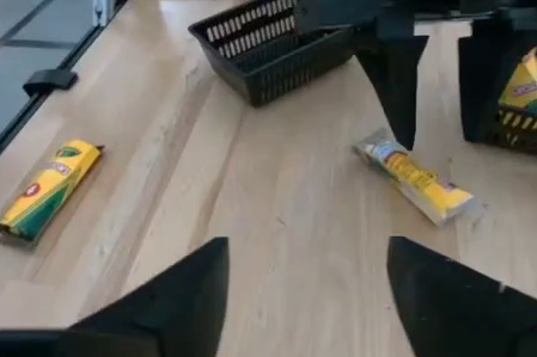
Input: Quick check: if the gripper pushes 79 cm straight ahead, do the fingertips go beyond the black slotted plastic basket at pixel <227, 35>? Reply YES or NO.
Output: YES
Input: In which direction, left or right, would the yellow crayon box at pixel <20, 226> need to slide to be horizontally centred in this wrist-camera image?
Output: right
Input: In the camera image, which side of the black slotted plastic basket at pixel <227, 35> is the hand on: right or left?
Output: right
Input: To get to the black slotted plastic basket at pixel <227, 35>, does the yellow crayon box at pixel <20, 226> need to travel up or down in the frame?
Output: up
